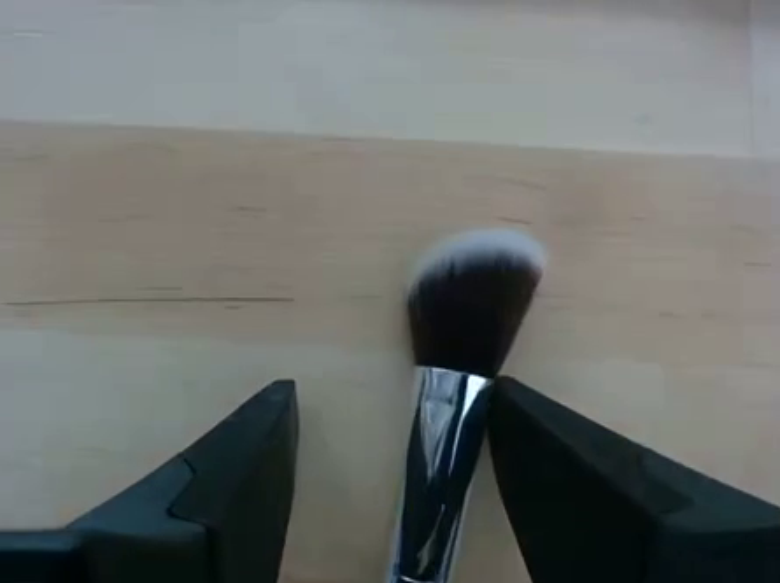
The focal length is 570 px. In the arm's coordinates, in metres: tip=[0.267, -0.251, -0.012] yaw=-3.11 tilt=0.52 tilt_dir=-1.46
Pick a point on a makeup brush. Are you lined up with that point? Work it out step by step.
Makeup brush: at (477, 273)
Spot straight below the gripper: (402, 406)
Error right in the picture ≈ 0.014 m
Error up in the picture ≈ 0.024 m
Picture right, in the arm's axes = (cos(yaw), sin(yaw)) = (cos(-3.11), sin(-3.11)) = (-1.000, -0.032)
Picture up, in the arm's axes = (-sin(yaw), cos(yaw)) = (0.032, -1.000)
Move = error right * picture right + error up * picture up = 0.014 * (-1.000, -0.032) + 0.024 * (0.032, -1.000) = (-0.013, -0.024) m
New position = tip + move = (0.267, -0.251) + (-0.013, -0.024) = (0.254, -0.275) m
Distance to move = sqrt((-0.013)^2 + (-0.024)^2) = 0.027 m
Lined up (within 0.02 m)? 0.027 >= 0.02, so no
